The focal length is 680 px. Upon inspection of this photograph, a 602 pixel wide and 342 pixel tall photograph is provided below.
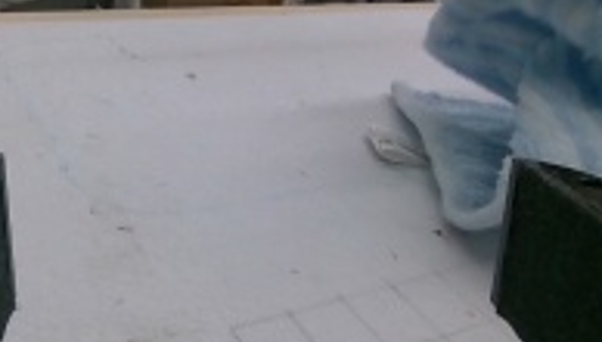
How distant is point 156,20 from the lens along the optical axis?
41.7cm

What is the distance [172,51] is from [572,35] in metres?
0.202

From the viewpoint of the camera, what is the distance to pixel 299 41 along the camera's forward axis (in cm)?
42.3

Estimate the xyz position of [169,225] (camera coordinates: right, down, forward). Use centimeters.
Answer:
(-4.5, 1.8, 22.6)

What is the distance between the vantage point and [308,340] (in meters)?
0.192

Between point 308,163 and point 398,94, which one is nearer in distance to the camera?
point 308,163

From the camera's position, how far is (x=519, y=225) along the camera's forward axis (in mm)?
96

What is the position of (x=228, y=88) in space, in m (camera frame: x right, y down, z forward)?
(-0.038, -0.042, 0.341)

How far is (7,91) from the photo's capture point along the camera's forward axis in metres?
0.290

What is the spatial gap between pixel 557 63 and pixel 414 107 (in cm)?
8.0

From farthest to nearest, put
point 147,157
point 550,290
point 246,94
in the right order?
point 246,94 → point 147,157 → point 550,290

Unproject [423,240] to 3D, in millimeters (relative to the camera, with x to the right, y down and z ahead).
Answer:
(42, 25, 250)

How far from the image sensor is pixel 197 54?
375 millimetres

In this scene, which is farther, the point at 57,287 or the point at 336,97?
the point at 336,97

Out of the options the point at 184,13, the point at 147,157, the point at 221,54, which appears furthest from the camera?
the point at 184,13

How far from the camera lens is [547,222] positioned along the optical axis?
9.0 cm

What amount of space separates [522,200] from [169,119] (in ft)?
0.728

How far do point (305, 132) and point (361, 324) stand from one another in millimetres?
126

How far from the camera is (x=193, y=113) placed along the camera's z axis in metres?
0.306

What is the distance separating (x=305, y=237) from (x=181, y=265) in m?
0.048

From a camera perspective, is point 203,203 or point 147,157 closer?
point 203,203

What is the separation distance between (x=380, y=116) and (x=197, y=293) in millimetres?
172

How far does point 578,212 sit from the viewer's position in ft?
0.273
